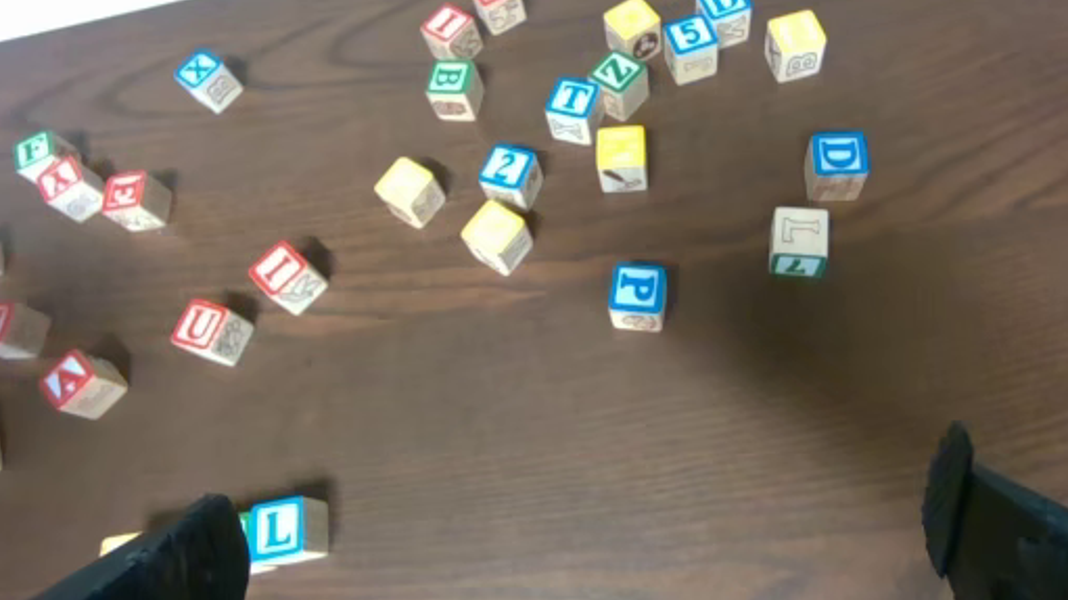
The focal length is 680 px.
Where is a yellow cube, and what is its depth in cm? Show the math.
Pixel: (498, 239)
Opposite edges: (474, 218), (521, 256)
Size in the image = √((521 - 474)² + (256 - 218)²) = 60 px
Actual size ≈ 3.8 cm
Depth = focal length · actual size / size in the image = 680 · 3.8 / 60 = 43.1 cm
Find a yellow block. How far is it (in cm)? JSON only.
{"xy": [795, 30], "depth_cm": 44.5}
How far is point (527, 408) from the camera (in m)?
0.401
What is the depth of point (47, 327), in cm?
47.8
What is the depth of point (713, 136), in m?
0.456
